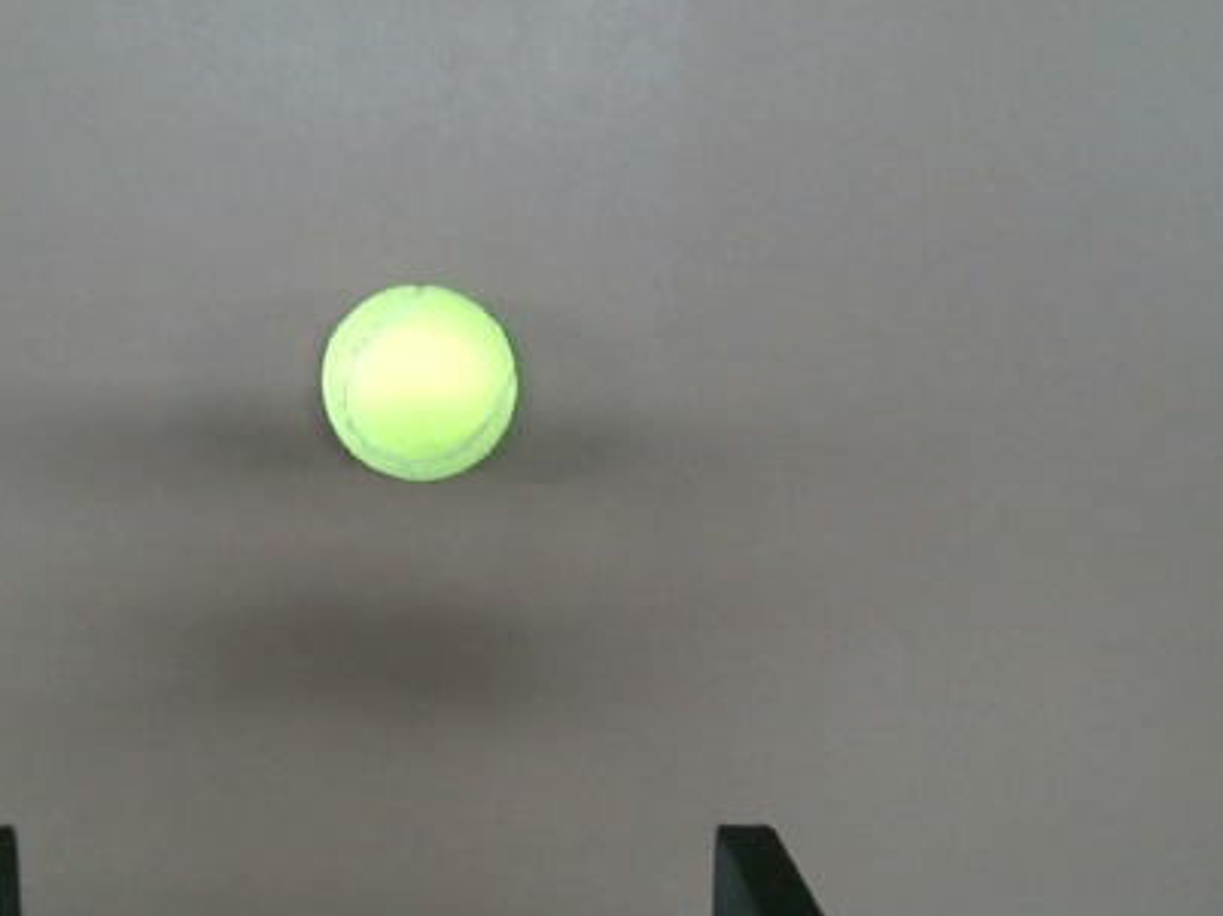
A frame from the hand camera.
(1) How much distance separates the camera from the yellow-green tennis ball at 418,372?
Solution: 38.1 centimetres, roughly.
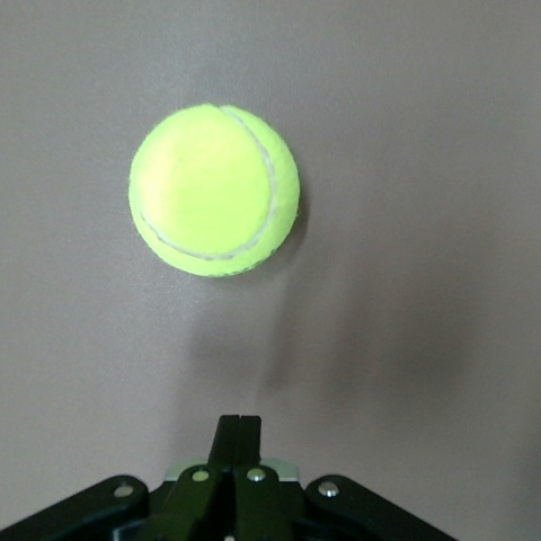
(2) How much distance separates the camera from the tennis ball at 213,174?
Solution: 15.0 centimetres, roughly.
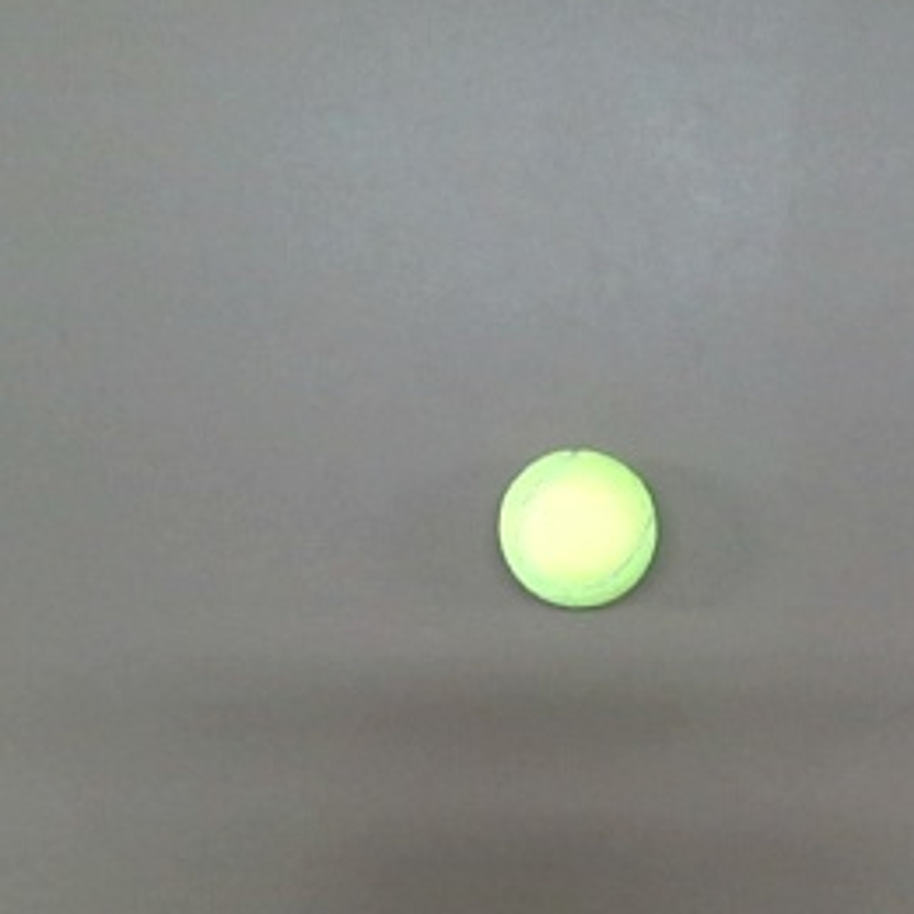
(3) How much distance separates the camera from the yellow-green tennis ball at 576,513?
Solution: 55.3 centimetres, roughly.
